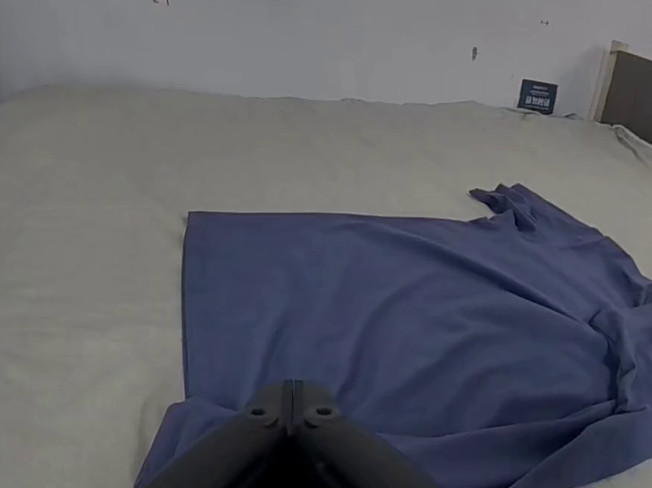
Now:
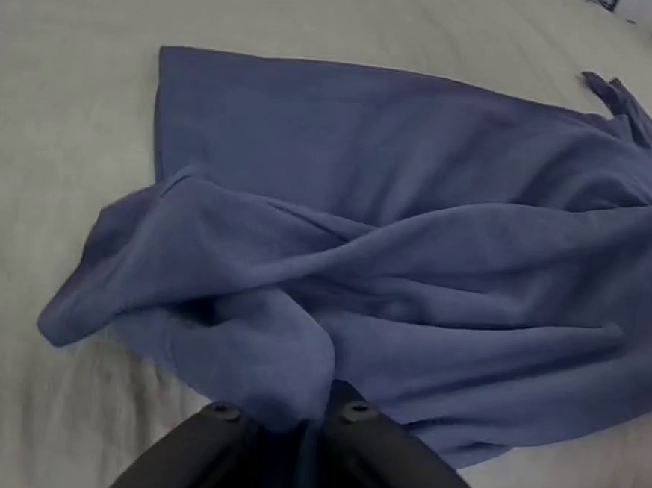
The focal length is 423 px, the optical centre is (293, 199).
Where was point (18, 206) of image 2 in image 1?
[63, 470]
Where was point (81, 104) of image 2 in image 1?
[88, 397]
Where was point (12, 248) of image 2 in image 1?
out of view
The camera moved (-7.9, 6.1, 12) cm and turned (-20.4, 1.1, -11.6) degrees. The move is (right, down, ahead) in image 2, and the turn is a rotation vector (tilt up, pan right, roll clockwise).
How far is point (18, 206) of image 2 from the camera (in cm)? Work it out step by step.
Match in image 1: (63, 470)
Lens distortion: too large to triangulate
Estimated depth ≈ 15.2 cm
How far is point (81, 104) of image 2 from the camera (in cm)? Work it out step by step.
Match in image 1: (88, 397)
Lens distortion: too large to triangulate
Estimated depth ≈ 19.6 cm
